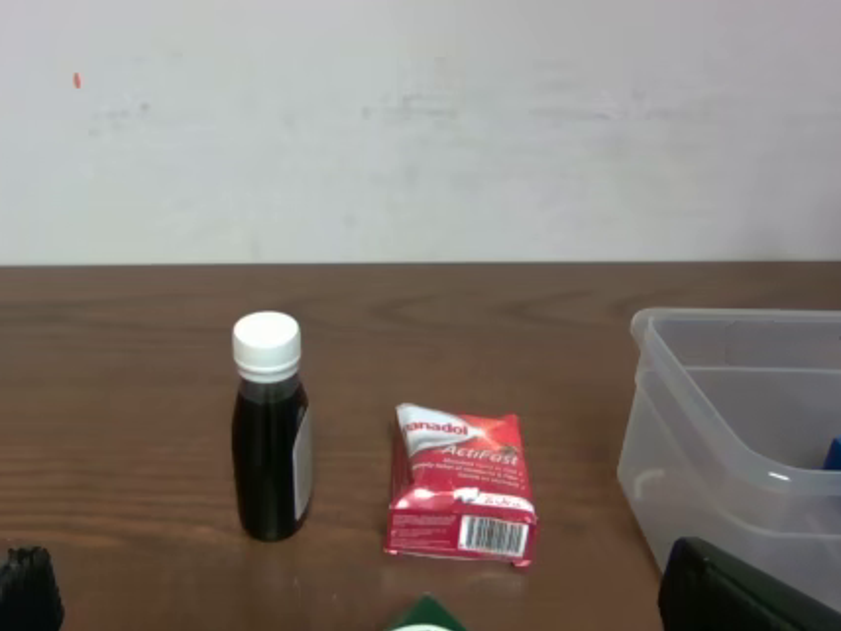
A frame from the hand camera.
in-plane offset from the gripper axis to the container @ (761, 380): 203mm right; 77mm down
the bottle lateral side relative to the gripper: Left
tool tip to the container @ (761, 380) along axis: 200mm
